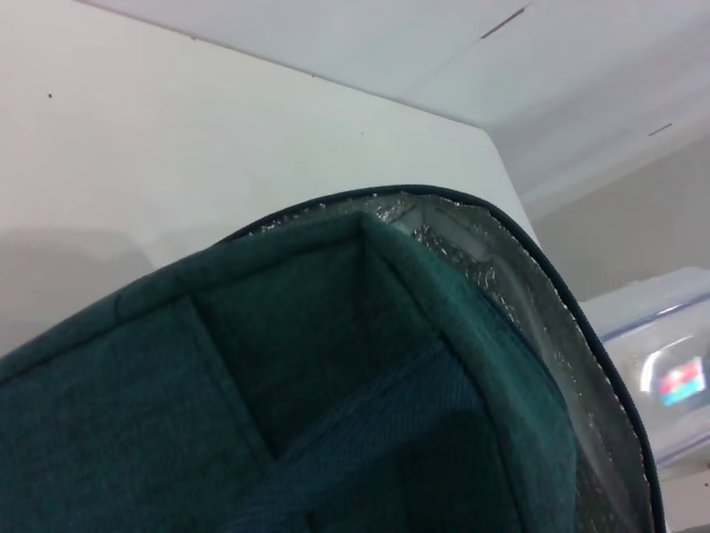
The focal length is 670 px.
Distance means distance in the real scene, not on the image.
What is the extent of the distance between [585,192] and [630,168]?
121 millimetres

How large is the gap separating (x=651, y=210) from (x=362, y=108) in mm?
1180

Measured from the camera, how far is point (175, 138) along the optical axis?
410mm

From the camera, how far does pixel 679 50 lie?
847 millimetres

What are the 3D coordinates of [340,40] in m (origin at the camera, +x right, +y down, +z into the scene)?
(-0.007, -0.179, 0.531)

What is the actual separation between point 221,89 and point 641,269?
138.9 cm

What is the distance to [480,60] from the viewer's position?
0.662 m

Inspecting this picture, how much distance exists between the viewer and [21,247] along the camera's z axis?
0.991ft

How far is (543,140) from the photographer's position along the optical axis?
3.345 feet

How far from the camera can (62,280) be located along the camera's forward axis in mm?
312

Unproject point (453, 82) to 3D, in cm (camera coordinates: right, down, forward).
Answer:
(10.6, -19.0, 68.9)

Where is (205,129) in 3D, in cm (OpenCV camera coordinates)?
(-9.1, -9.0, 43.5)

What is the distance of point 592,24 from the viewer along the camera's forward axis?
67.6 cm

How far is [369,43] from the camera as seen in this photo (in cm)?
55.3

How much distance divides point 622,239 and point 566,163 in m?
0.483

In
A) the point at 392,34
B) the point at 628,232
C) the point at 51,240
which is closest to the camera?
the point at 51,240

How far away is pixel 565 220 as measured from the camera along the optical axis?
1.678 m

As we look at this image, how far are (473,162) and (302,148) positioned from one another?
332mm

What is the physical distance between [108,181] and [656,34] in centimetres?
66.2

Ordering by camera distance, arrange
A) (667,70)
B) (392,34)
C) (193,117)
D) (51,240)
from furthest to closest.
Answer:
(667,70) → (392,34) → (193,117) → (51,240)

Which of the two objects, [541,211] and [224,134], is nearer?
[224,134]

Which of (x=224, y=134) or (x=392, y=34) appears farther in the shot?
(x=392, y=34)

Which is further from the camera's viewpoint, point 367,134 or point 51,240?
point 367,134
